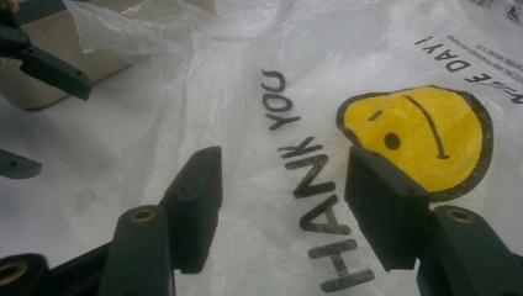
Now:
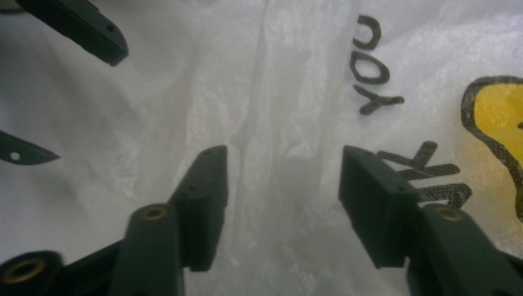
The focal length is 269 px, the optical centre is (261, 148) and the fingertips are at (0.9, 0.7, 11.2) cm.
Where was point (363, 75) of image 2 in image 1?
[273, 107]
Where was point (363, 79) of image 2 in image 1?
[273, 110]
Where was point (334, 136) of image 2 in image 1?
[252, 146]
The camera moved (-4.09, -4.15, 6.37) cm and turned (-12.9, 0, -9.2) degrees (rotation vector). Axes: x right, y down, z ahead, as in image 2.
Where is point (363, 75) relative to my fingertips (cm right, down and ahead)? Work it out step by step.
Same point in image 1: (273, 107)
Lens distortion: small
Corrected for the turn = (273, 107) rotated by (12.9, 0, 9.2) degrees = (286, 45)
Parallax in x = 286 - 363 = -77 px
Pixels from centre = 286 - 261 = 25 px
Depth = (focal length × move right - pixels from centre × move ahead) / parallax = (269 × (-4.09) - 25 × 6.37) / (-77) = (-1100.21 - 159.25) / (-77) = -1259.46 / (-77) = 16.4 cm
Right of the camera = (x - centre x) × depth / focal length = (363 - 261) × 16.4 / 269 = 6.2 cm
Down from the camera = (y - centre y) × depth / focal length = (75 - 148) × 16.4 / 269 = -4.5 cm
Offset = (right, down, depth) - fingertips = (6.2, -4.5, 16.4) - (0.9, 0.7, 11.2) = (5.3, -5.2, 5.2) cm
If I closed now, would that point be between the fingertips? no
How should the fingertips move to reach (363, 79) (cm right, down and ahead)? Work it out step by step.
Same point in image 1: (273, 110)
Lens distortion: small
Corrected for the turn = (273, 110) rotated by (12.9, 0, 9.2) degrees = (285, 48)
Parallax in x = 285 - 363 = -78 px
Pixels from centre = 285 - 261 = 24 px
Depth = (focal length × move right - pixels from centre × move ahead) / parallax = (269 × (-4.09) - 24 × 6.37) / (-78) = (-1100.21 - 152.88) / (-78) = -1253.09 / (-78) = 16.1 cm
Right of the camera = (x - centre x) × depth / focal length = (363 - 261) × 16.1 / 269 = 6.1 cm
Down from the camera = (y - centre y) × depth / focal length = (79 - 148) × 16.1 / 269 = -4.1 cm
Offset = (right, down, depth) - fingertips = (6.1, -4.1, 16.1) - (0.9, 0.7, 11.2) = (5.2, -4.8, 4.9) cm
If I closed now, would that point be between the fingertips? no
